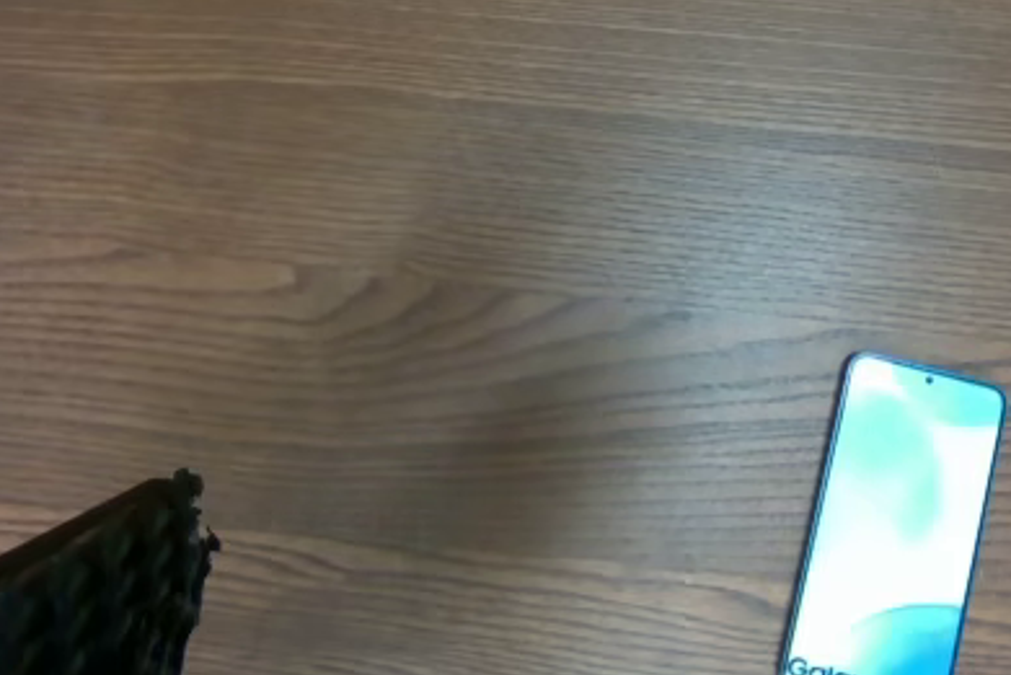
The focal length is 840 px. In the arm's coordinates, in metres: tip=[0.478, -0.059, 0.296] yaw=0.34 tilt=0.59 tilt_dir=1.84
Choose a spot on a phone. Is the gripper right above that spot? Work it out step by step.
Phone: at (875, 629)
Going straight down, the gripper lands at: (573, 387)
Error right in the picture ≈ 0.136 m
Error up in the picture ≈ -0.107 m
Picture right, in the arm's axes = (cos(yaw), sin(yaw)) = (cos(0.34), sin(0.34)) = (0.943, 0.333)
Picture up, in the arm's axes = (-sin(yaw), cos(yaw)) = (-0.333, 0.943)
Move = error right · picture right + error up · picture up = 0.136 · (0.943, 0.333) + (-0.107) · (-0.333, 0.943) = (0.164, -0.056) m
Goal = tip + move = (0.478, -0.059) + (0.164, -0.056) = (0.642, -0.115) m
Distance to move = √(0.164² + (-0.056)²) = 0.173 m
Lined up (within 0.02 m)? 0.173 ≥ 0.02, so no
